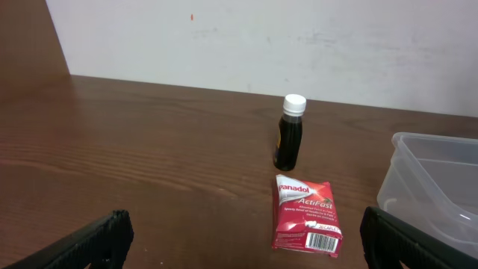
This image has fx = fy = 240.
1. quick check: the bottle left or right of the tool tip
right
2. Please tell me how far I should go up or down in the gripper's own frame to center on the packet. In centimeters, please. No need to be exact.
down by 13 centimeters
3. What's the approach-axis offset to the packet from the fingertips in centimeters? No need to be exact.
11 centimeters
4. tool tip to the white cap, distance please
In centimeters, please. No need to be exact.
25 centimeters
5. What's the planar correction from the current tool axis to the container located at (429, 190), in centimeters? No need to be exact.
right by 18 centimeters and down by 7 centimeters
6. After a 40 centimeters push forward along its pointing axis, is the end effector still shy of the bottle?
no
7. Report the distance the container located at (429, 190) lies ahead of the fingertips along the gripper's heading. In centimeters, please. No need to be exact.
11 centimeters
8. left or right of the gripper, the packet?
right
